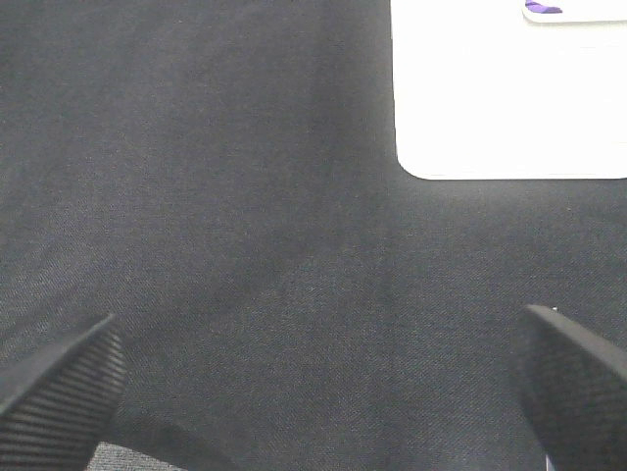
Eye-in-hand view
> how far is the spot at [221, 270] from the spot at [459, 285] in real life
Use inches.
7.6
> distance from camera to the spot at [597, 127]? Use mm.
379
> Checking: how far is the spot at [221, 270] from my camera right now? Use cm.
41.1
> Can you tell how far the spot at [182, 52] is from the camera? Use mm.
592
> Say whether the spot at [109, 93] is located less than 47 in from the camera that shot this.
yes
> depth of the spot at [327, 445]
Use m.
0.325
